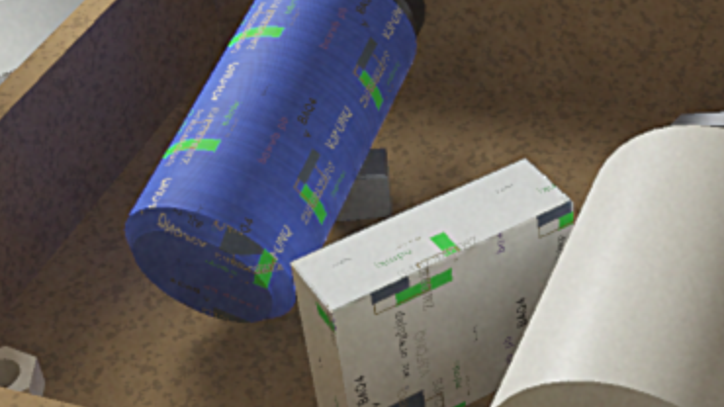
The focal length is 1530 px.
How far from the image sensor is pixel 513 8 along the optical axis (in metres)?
0.65

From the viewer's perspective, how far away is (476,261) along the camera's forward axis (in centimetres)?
50.0

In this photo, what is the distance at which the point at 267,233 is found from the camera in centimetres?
53.1

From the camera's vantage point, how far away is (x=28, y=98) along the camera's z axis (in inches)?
23.38

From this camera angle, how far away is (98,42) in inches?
24.87
